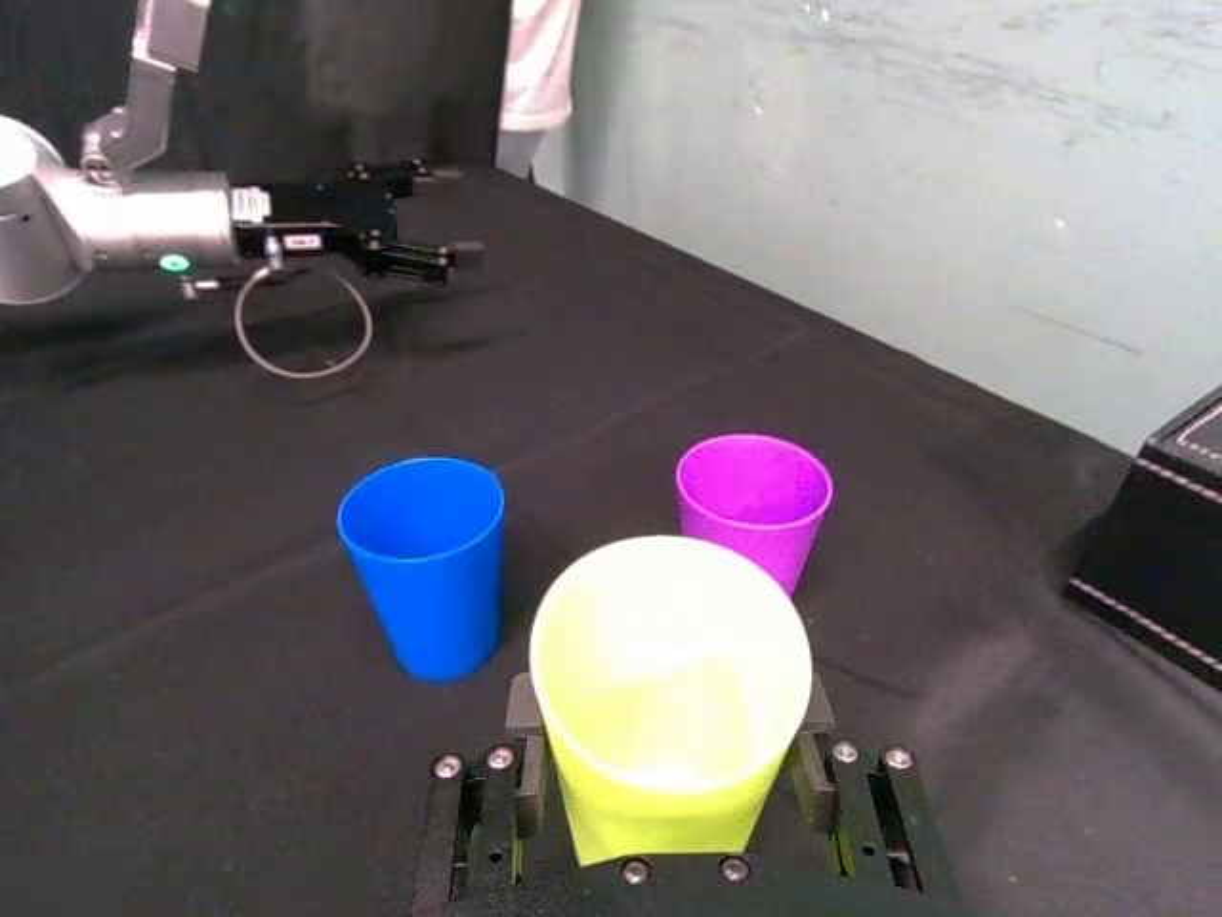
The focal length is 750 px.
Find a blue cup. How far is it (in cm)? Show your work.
Location: (422, 524)
Edges: (399, 463), (488, 657)
Apparent size = sqrt((488 - 399)**2 + (657 - 463)**2) = 213 px
True size ~ 9.3 cm
Depth = focal length * true size / apparent size = 750 * 9.3 / 213 = 32.7 cm
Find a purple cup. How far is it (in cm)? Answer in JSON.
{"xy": [753, 491], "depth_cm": 35.4}
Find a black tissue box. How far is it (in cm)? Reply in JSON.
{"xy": [1148, 574], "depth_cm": 33.5}
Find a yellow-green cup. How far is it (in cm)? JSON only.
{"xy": [669, 648], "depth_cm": 18.7}
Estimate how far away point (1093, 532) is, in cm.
41.1
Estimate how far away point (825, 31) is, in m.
0.824
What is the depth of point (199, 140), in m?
0.773
